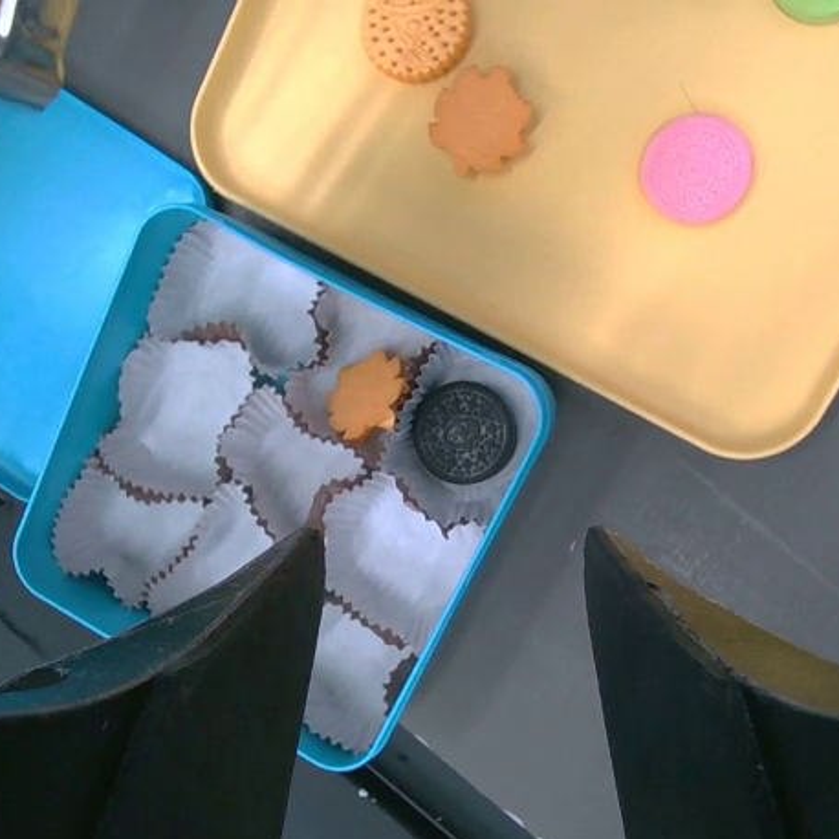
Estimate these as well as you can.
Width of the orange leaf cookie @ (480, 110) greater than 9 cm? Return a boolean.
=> false
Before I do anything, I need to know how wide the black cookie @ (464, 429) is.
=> I'd put it at 4.6 cm.
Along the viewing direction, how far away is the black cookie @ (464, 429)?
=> 32.0 cm from the camera.
